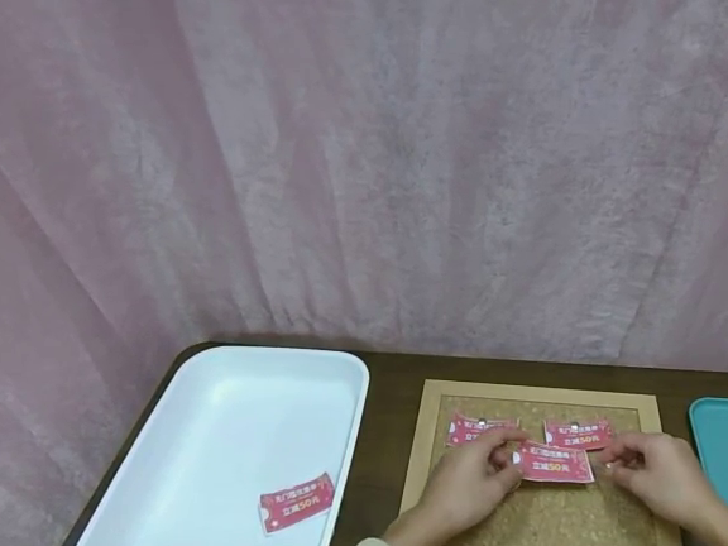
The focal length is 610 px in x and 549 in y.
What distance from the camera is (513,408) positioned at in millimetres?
767

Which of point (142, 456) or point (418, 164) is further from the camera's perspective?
point (142, 456)

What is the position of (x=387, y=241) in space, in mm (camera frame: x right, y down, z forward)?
(29, -42, 728)

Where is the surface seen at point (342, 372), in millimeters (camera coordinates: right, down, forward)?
(-28, 153, 858)

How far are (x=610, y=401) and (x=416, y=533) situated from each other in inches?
13.54

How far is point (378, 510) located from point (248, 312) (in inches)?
13.54

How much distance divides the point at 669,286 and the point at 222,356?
0.58 m

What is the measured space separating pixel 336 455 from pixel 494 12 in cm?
58.8

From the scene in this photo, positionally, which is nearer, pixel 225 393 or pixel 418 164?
pixel 418 164

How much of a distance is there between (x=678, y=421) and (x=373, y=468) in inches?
15.46

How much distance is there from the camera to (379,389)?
91.9 centimetres

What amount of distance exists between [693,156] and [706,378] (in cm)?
40.7

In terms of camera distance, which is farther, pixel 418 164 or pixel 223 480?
pixel 223 480

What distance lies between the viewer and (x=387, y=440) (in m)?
0.82

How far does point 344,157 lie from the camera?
2.115ft

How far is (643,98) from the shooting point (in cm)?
51.6

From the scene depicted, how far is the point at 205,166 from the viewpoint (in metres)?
0.70

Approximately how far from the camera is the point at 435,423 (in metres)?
0.77

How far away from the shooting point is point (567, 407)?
759 millimetres

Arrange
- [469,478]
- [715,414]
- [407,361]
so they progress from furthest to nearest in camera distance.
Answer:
[407,361] → [715,414] → [469,478]

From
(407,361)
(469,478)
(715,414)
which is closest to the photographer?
(469,478)

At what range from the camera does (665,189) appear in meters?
0.58

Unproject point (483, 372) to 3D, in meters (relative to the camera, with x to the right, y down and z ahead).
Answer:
(0.170, 0.157, 0.853)
